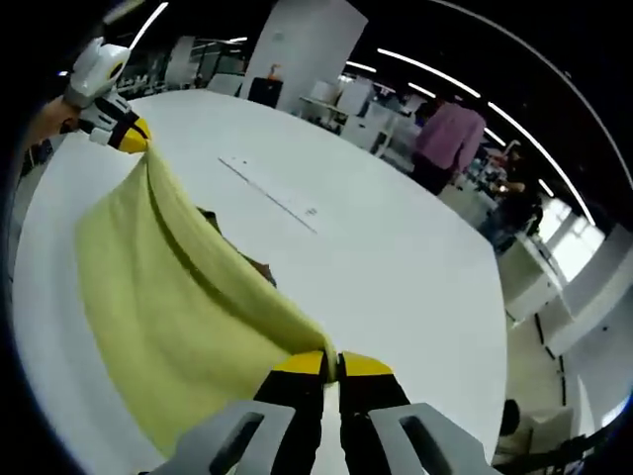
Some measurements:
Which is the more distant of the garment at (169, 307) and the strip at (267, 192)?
The strip.

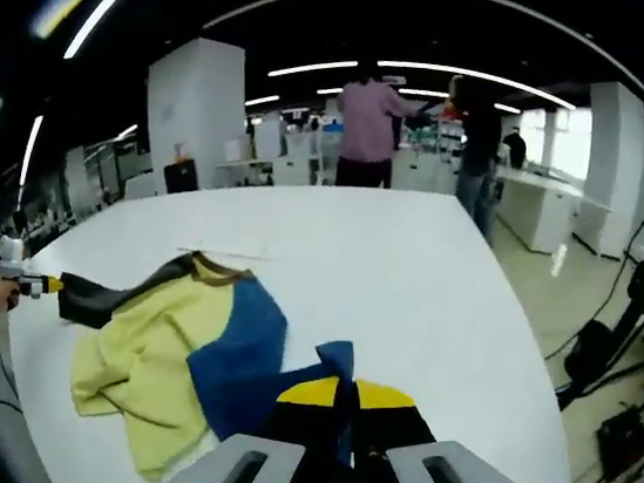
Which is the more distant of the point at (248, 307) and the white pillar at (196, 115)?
The white pillar at (196, 115).

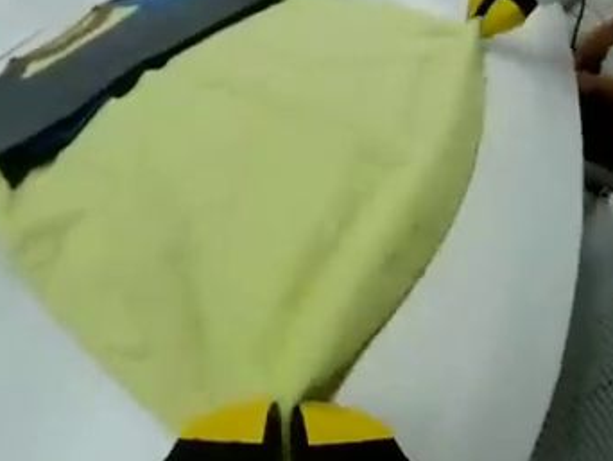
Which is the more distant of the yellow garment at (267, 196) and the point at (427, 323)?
The yellow garment at (267, 196).

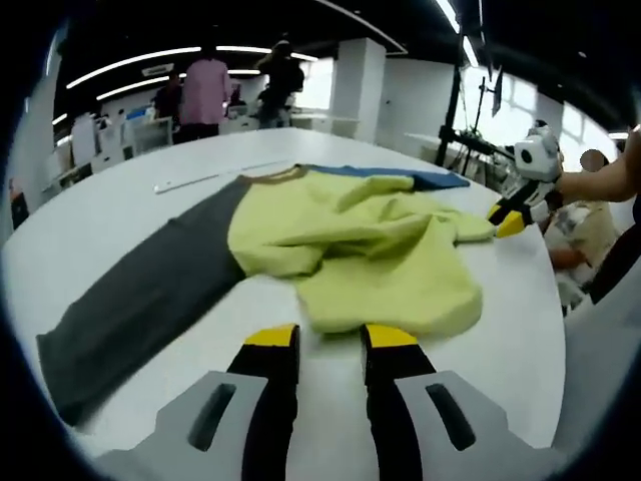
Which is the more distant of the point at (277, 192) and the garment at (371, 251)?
The point at (277, 192).

